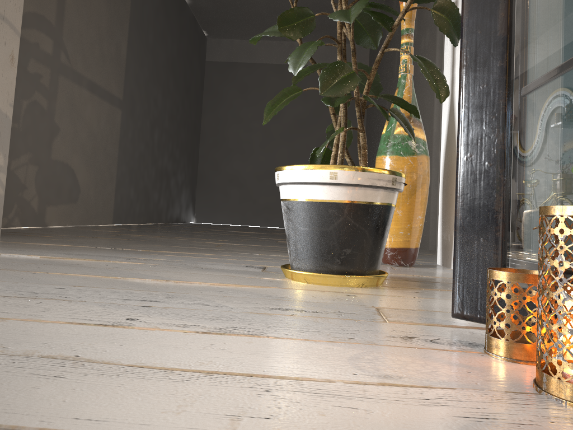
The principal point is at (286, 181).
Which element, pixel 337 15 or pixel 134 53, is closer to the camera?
pixel 337 15

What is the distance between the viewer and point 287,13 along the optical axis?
138 centimetres

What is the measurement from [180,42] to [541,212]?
21.4ft

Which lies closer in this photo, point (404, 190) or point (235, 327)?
point (235, 327)

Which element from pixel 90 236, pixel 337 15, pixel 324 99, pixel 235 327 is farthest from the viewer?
pixel 90 236

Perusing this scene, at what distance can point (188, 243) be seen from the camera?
2.58 meters

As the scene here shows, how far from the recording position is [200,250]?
2.11 metres

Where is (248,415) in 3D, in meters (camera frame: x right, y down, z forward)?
(-0.03, 0.19, 0.40)

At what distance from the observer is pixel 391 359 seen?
1.93 feet

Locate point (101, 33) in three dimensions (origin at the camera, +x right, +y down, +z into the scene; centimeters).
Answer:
(-155, -124, 416)

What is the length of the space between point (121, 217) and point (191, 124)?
2.79m

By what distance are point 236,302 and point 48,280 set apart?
0.45m

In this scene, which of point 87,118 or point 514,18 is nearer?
point 514,18

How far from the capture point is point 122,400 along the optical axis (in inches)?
16.4

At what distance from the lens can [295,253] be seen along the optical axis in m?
1.29

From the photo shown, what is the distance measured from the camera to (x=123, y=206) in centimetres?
485

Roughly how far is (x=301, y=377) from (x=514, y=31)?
0.64m

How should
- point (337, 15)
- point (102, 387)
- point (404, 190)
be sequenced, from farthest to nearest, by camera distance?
point (404, 190), point (337, 15), point (102, 387)

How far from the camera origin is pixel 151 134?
5.56 metres

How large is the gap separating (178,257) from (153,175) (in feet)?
13.6

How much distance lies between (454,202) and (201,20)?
6256 millimetres

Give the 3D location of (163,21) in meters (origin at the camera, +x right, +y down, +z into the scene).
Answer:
(-1.44, -1.86, 5.76)

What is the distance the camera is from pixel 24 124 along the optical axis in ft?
10.2
